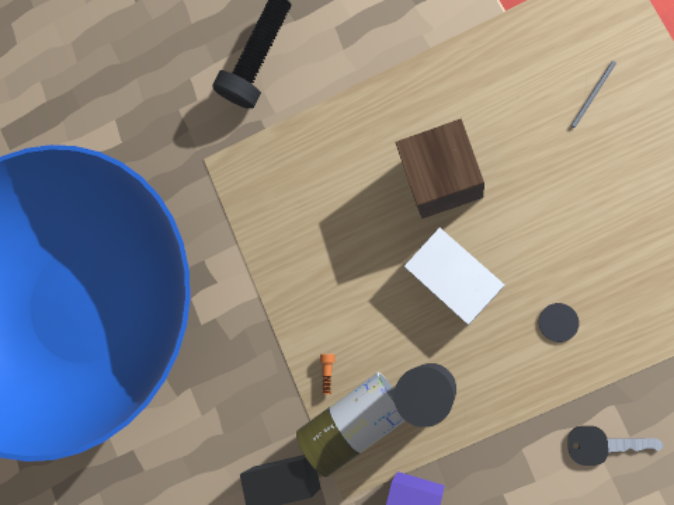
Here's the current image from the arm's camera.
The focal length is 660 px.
[request] Give the depth of the block at <454, 275> relative to the camera. Answer in centimetres. No need to be exact.
[reply] 40 centimetres.
[request] Give the depth of the cylinder at <426, 394> relative to the camera. Answer in centimetres. No need to be exact.
[reply] 34 centimetres.
[request] Give the depth of the key at <600, 445> relative to the camera. Answer in centimetres. No need to be exact.
[reply] 38 centimetres.
